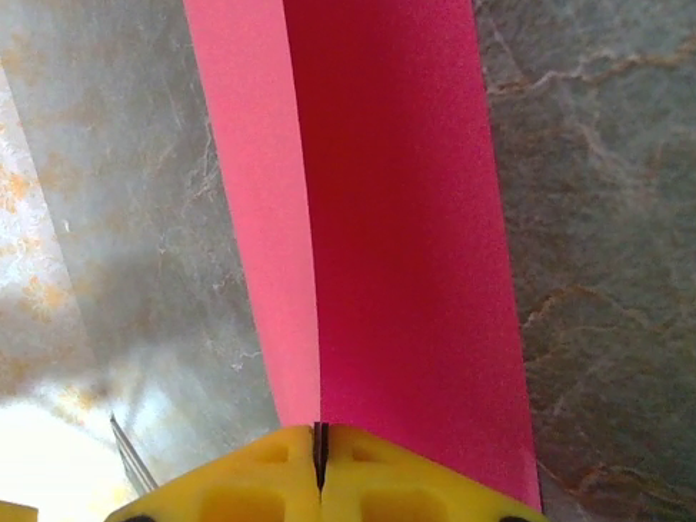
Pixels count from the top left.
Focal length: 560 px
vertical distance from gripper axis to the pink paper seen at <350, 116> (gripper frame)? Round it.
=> Up by 5 centimeters
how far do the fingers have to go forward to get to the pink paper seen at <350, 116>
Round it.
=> Approx. 2 centimeters
